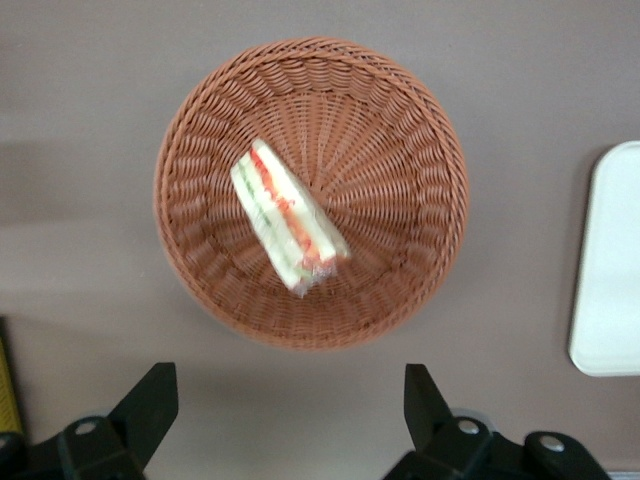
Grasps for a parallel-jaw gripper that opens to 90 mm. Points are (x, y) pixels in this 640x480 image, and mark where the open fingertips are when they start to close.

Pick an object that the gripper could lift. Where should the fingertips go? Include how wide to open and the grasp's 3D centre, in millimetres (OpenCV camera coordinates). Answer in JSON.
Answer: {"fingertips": [[262, 252], [318, 203]], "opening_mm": 63, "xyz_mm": [-27, -14, 323]}

